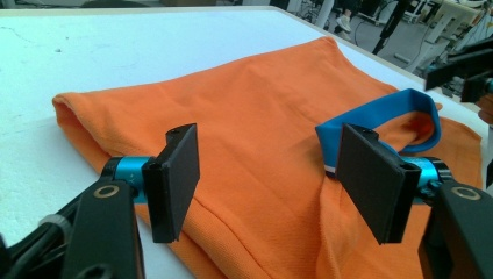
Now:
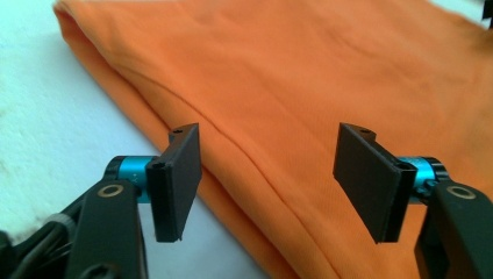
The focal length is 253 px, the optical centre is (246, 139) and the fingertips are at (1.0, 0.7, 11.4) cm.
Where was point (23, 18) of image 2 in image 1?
[20, 106]
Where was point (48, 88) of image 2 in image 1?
[44, 173]
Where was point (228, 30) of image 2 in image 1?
[206, 110]
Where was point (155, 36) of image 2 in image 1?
[142, 120]
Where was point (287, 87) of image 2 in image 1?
[258, 160]
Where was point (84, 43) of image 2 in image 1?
[79, 130]
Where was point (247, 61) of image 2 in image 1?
[223, 137]
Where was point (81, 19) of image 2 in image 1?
[80, 111]
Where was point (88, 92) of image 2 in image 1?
[82, 174]
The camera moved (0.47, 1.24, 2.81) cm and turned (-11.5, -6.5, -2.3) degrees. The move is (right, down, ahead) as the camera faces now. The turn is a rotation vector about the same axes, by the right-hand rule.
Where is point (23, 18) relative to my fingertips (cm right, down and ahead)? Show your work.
Match in image 1: (20, 106)
Lens distortion: small
Corrected for the turn = (20, 106) rotated by (11.5, 6.5, 2.3) degrees = (60, 49)
Shift in x = 60 − 23 = 37 px
Pixels from centre = 60 − 246 = -186 px
Depth = (focal length × move right − pixels from centre × move ahead) ÷ shift = (253 × 0.47 − (-186) × 2.81) ÷ 37 = (118.91 − (-522.66)) ÷ 37 = 641.57 ÷ 37 = 17.3 cm
Right of the camera = (x − centre x) × depth ÷ focal length = (23 − 246) × 17.3 ÷ 253 = -15.2 cm
Down from the camera = (y − centre y) × depth ÷ focal length = (18 − 139) × 17.3 ÷ 253 = -8.3 cm
From the fingertips = (right, down, depth) − fingertips = (-15.2, -8.3, 17.3) − (1.0, 0.7, 11.4) = (-16.2, -9.0, 5.9) cm
Between the fingers? no
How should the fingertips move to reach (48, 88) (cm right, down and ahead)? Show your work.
Match in image 1: (44, 173)
Lens distortion: small
Corrected for the turn = (44, 173) rotated by (11.5, 6.5, 2.3) degrees = (88, 114)
Shift in x = 88 − 48 = 40 px
Pixels from centre = 88 − 246 = -158 px
Depth = (focal length × move right − pixels from centre × move ahead) ÷ shift = (253 × 0.47 − (-158) × 2.81) ÷ 40 = (118.91 − (-443.98)) ÷ 40 = 562.89 ÷ 40 = 14.1 cm
Right of the camera ≈ -11.2 cm
Down from the camera ≈ -2.9 cm
From the fingertips = (right, down, depth) − fingertips = (-11.2, -2.9, 14.1) − (1.0, 0.7, 11.4) = (-12.2, -3.6, 2.7) cm
Between the fingers? no
